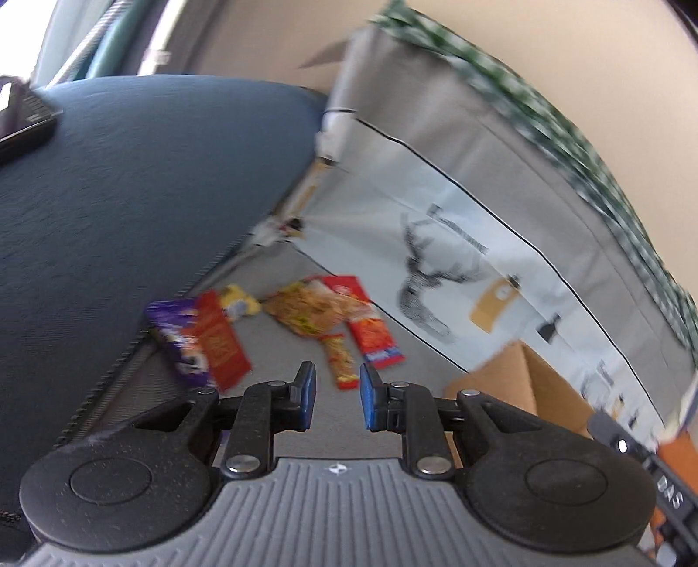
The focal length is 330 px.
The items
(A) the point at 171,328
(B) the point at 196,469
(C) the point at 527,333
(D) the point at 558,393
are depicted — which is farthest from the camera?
(C) the point at 527,333

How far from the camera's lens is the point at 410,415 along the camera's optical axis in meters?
0.081

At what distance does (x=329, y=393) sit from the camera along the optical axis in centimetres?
31.5

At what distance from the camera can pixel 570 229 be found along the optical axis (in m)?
0.515

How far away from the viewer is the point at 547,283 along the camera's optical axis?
21.50 inches

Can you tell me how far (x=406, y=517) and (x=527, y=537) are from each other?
22mm

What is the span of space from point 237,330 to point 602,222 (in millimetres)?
699

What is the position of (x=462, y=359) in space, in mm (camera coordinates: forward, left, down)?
(494, -198, 113)

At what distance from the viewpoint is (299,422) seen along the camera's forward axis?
0.314 feet

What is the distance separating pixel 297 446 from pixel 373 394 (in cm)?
18.9

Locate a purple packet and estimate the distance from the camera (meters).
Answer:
(177,345), 0.189 meters

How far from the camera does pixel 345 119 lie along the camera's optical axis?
0.437 metres

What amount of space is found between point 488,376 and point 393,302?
0.630 feet

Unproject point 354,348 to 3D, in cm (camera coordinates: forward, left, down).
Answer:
(37.9, -1.7, 6.9)

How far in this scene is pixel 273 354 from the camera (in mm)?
311

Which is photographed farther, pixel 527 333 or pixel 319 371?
pixel 527 333

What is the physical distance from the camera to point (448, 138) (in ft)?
1.600

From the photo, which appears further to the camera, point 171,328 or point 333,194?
point 333,194

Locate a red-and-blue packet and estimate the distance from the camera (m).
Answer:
(371, 327), 0.406 m

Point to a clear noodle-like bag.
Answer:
(308,314)

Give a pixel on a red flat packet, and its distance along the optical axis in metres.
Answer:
(220, 345), 0.247 metres

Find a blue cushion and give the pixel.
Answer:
(131, 196)
